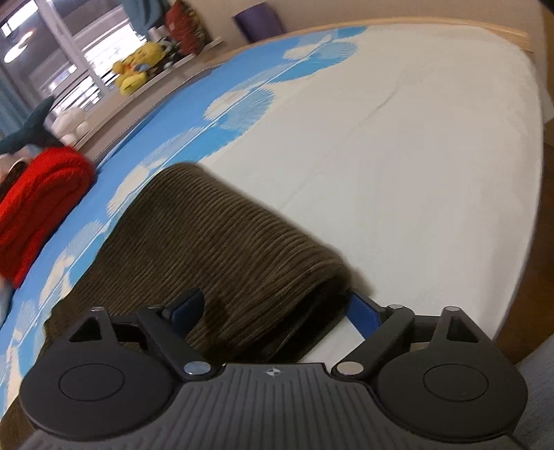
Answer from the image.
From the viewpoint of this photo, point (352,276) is 6 in away.
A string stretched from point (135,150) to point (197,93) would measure 12 in.
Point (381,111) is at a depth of 10 in.
